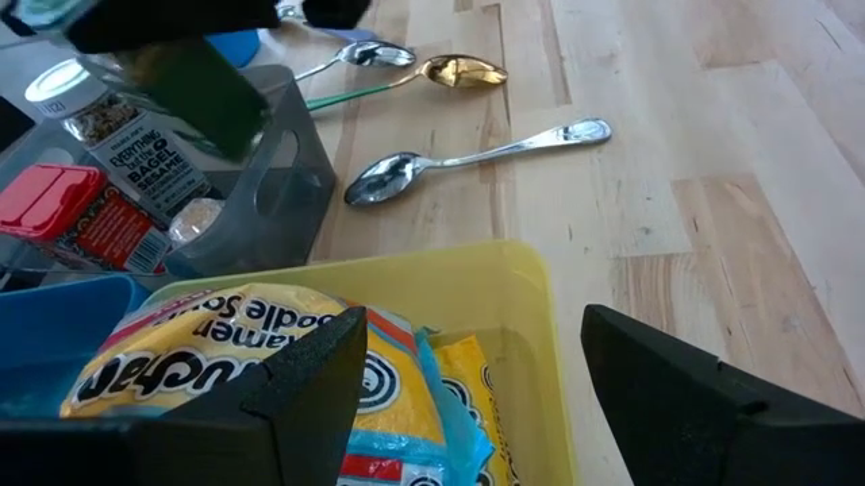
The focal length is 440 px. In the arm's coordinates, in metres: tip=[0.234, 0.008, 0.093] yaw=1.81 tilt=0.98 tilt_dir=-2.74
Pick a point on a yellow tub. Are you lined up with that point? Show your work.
Yellow tub: pixel (514, 289)
Spot straight below the gripper: (516, 422)
Gap right in the image ≈ 0.008 m
Gap up in the image ≈ 0.049 m
Image right, in the arm's axes = (cos(yaw), sin(yaw)) = (cos(1.81), sin(1.81)) = (-0.237, 0.972)
Image up, in the arm's axes = (-sin(yaw), cos(yaw)) = (-0.972, -0.237)
Move = gap right × image right + gap up × image up = 0.008 × (-0.237, 0.972) + 0.049 × (-0.972, -0.237) = (-0.050, -0.004) m
Goal = tip + move = (0.234, 0.008) + (-0.050, -0.004) = (0.184, 0.004) m
Distance to move = √((-0.050)² + (-0.004)²) = 0.050 m
Lined up (within 0.02 m)? 0.050 ≥ 0.02, so no
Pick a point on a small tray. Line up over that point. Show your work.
Small tray: pixel (277, 191)
Spot straight below the gripper: (516, 422)
Gap right in the image ≈ -0.118 m
Gap up in the image ≈ 0.123 m
Image right, in the arm's axes = (cos(yaw), sin(yaw)) = (cos(1.81), sin(1.81)) = (-0.237, 0.972)
Image up, in the arm's axes = (-sin(yaw), cos(yaw)) = (-0.972, -0.237)
Move = gap right × image right + gap up × image up = -0.118 × (-0.237, 0.972) + 0.123 × (-0.972, -0.237) = (-0.092, -0.144) m
Goal = tip + move = (0.234, 0.008) + (-0.092, -0.144) = (0.142, -0.136) m
Distance to move = √((-0.092)² + (-0.144)²) = 0.171 m
Lined up to begin with (within 0.02 m)? 0.171 ≥ 0.02, so no
